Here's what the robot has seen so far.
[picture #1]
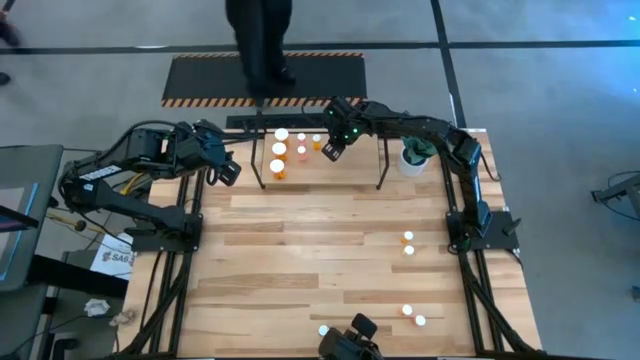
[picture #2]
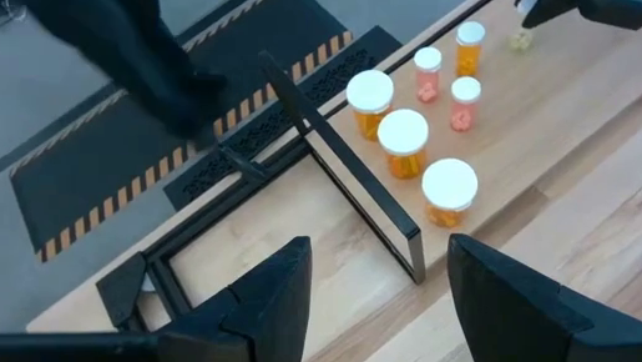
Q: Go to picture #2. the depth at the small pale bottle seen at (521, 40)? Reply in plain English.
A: 0.437 metres.
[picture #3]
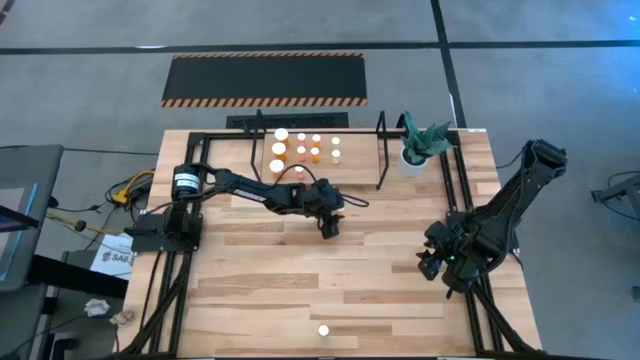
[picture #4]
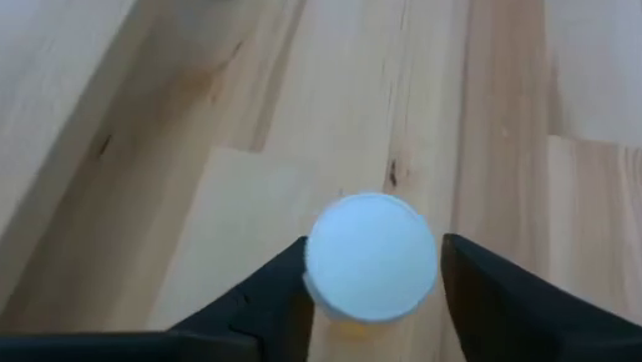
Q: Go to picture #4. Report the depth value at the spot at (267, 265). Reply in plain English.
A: It's roughly 0.086 metres from the lens.
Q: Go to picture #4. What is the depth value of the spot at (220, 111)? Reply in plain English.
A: 0.174 metres from the camera.
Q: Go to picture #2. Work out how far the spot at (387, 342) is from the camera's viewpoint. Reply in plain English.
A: Looks like 0.395 metres.
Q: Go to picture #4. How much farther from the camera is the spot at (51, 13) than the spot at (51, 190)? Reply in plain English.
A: 0.021 metres more distance.
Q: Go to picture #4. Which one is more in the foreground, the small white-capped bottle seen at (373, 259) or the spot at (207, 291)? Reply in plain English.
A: It looks like the small white-capped bottle seen at (373, 259) is nearer.
